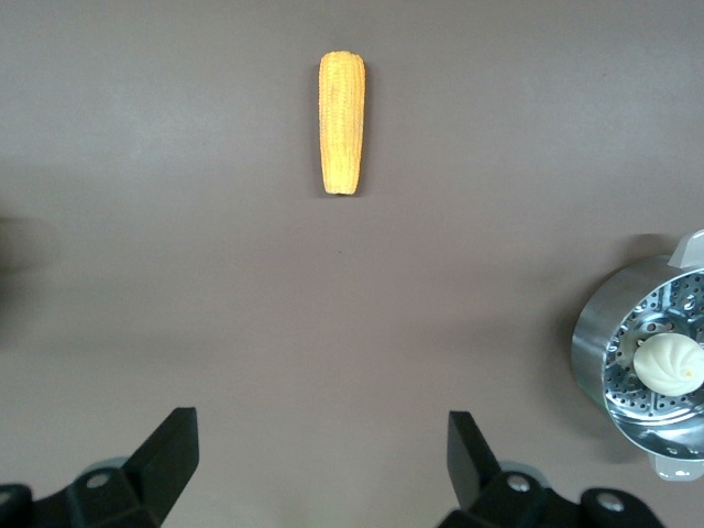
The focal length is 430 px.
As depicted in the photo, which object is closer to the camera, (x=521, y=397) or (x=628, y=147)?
(x=628, y=147)

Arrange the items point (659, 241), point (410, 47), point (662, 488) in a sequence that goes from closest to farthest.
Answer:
point (410, 47) < point (659, 241) < point (662, 488)

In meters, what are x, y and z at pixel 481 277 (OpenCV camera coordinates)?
(0.163, 0.015, 0.548)

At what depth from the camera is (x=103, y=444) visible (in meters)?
0.606

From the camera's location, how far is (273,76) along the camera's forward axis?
500 mm

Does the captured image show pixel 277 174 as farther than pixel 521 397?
No

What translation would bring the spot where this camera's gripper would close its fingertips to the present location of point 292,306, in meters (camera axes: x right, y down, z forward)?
(-0.071, -0.007, 0.395)

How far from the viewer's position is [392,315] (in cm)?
55.9

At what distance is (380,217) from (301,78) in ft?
0.619

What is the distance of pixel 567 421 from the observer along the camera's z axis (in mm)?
589

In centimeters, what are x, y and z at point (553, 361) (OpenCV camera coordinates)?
(26.8, 12.9, 57.0)

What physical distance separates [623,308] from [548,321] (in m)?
0.094

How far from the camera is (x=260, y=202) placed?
531 mm

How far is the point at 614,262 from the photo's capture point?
54.2 cm

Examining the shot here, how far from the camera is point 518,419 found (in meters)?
0.589

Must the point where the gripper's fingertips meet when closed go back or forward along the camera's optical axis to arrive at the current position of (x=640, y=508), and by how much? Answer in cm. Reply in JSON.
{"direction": "back", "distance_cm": 6.9}

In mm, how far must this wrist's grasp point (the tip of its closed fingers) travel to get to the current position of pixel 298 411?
455

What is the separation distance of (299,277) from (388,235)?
12.6 cm

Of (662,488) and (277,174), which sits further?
(662,488)

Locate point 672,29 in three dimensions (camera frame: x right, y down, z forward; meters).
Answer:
(0.365, -0.272, 0.486)

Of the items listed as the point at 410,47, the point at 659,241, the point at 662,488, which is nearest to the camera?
the point at 410,47

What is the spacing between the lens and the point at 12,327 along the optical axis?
571 millimetres

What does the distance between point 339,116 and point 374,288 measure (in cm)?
21.6

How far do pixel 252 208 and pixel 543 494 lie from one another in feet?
1.585

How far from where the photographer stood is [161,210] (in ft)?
1.754

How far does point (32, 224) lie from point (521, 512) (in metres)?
0.644

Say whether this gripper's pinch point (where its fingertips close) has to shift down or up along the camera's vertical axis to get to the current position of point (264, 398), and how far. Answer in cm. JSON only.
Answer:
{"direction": "down", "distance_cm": 12.4}
